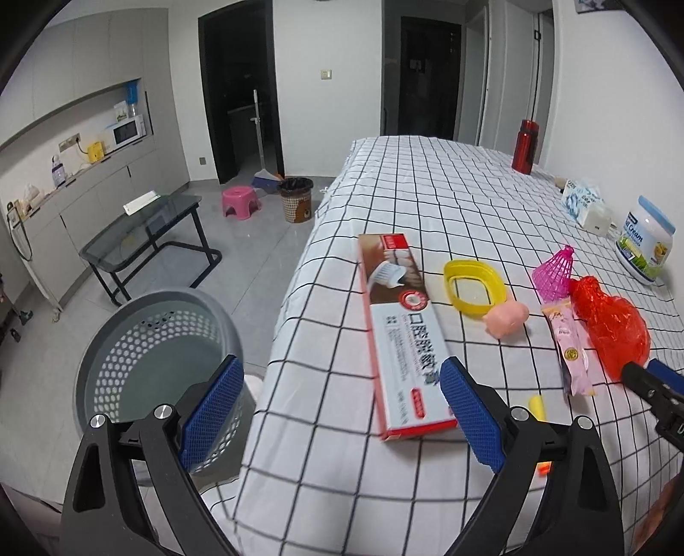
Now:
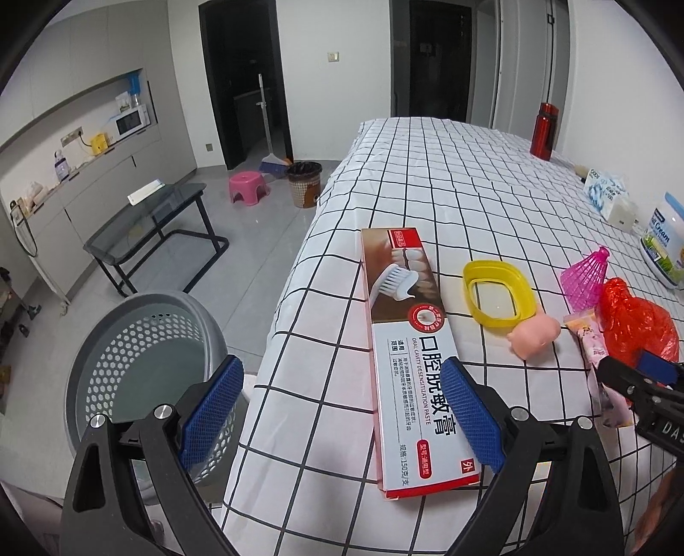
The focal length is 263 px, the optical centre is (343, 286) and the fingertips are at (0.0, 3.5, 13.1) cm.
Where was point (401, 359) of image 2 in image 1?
[395, 330]
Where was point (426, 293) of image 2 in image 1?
[412, 282]
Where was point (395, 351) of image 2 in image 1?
[389, 324]
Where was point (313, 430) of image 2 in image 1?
[323, 394]
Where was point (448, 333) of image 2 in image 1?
[432, 316]
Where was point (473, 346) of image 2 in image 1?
[454, 328]
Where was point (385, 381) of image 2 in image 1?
[383, 349]
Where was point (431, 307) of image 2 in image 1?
[416, 292]
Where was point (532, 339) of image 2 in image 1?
[504, 319]
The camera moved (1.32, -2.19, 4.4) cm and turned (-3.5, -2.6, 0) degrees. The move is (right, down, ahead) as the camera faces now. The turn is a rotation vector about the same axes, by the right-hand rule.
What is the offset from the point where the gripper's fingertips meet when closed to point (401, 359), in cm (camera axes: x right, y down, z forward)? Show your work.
In image 1: (395, 330)
Lens distortion: small
Corrected for the turn = (395, 330) rotated by (3.5, 2.6, 0) degrees = (407, 314)
Parallax in y = 314 - 359 = -45 px
Pixels from centre = 314 - 286 = 28 px
Depth = (focal length * move down - pixels from centre * move ahead) / parallax = (263 * (-2.19) - 28 * 4.4) / (-45) = (-575.97 - 123.2) / (-45) = -699.17 / (-45) = 15.5 cm
Right of the camera ~ 3.6 cm
Down from the camera ~ 4.5 cm
From the fingertips = (right, down, depth) - fingertips = (3.6, 4.5, 15.5) - (0.0, 3.5, 13.1) = (3.6, 1.0, 2.4) cm
Between the fingers? no
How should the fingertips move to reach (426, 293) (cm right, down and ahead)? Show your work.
In image 1: (412, 282)
Lens distortion: small
Corrected for the turn = (412, 282) rotated by (3.5, 2.6, 0) degrees = (425, 266)
Parallax in y = 266 - 293 = -27 px
Pixels from centre = 266 - 286 = -20 px
Depth = (focal length * move down - pixels from centre * move ahead) / parallax = (263 * (-2.19) - (-20) * 4.4) / (-27) = (-575.97 - (-88)) / (-27) = -487.97 / (-27) = 18.1 cm
Right of the camera ~ 5.9 cm
Down from the camera ~ 0.5 cm
From the fingertips = (right, down, depth) - fingertips = (5.9, 0.5, 18.1) - (0.0, 3.5, 13.1) = (5.9, -3.0, 5.0) cm
Between the fingers? no
